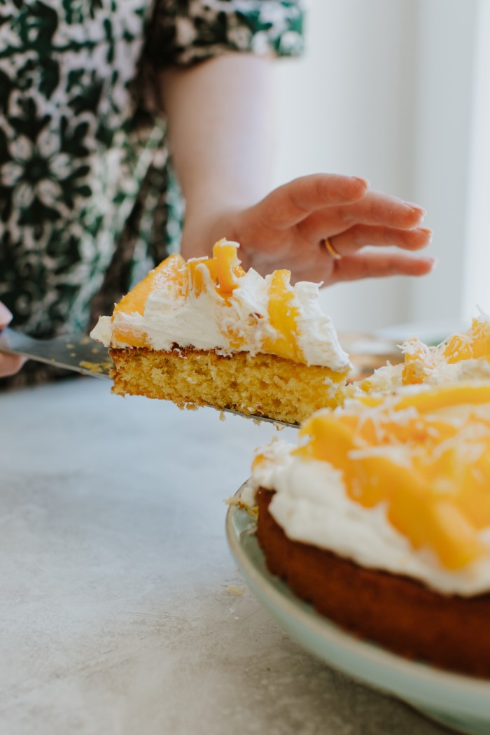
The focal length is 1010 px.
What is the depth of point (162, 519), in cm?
47.7
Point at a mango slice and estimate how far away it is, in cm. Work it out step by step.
Pixel: (283, 318)
Endpoints: (279, 270), (286, 358)
Apparent size = √((286 − 279)² + (358 − 270)²) = 88 px
Physical size ≈ 3.8 cm
Distance from the camera = focal length × physical size ÷ apparent size = 1010 × 3.8 ÷ 88 = 43.6 cm
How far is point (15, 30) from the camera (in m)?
0.59
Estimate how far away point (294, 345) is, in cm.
43.5
